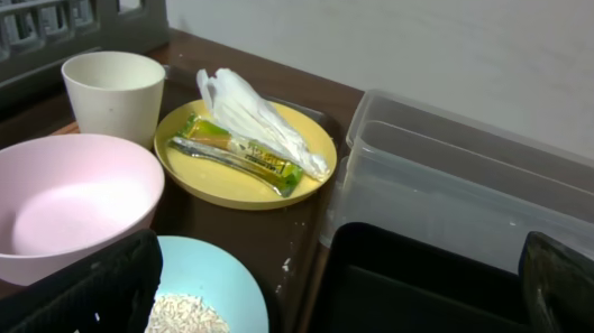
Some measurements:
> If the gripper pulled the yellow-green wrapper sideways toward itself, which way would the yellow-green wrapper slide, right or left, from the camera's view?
Right.
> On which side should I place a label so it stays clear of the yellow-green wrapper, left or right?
Right.
